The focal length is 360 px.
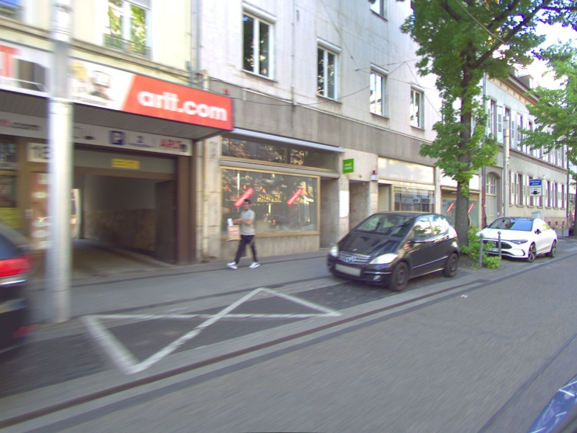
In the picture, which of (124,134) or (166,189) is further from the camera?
(166,189)

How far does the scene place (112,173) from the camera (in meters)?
8.48

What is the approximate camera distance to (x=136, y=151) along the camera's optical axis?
8.72 metres

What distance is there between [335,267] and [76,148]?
6.37m

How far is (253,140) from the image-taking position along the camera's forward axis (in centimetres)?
1263

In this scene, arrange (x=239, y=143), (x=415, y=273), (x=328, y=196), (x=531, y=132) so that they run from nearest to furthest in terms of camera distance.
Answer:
1. (x=415, y=273)
2. (x=239, y=143)
3. (x=328, y=196)
4. (x=531, y=132)

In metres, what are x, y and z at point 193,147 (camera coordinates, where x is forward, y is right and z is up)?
(9.50, -2.53, 1.76)

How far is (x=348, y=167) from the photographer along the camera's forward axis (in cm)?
1368

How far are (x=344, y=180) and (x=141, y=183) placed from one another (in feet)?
24.1

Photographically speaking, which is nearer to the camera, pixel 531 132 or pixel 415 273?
pixel 415 273

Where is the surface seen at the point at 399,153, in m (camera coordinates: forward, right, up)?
(16.38, 5.04, 2.76)

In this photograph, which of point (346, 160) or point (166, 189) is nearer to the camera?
point (166, 189)

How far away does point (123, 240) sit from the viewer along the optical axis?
13.2m

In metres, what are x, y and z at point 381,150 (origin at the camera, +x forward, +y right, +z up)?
(15.46, 4.01, 2.73)

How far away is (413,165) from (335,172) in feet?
19.2

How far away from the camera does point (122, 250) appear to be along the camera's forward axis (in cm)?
1266

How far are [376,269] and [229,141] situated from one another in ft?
24.9

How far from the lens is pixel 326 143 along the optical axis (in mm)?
12992

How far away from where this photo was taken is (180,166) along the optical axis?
934 cm

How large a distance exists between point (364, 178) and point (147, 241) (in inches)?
340

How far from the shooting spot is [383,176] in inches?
616

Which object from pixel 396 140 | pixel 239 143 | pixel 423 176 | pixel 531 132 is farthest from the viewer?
pixel 531 132

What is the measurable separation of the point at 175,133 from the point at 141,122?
1165mm
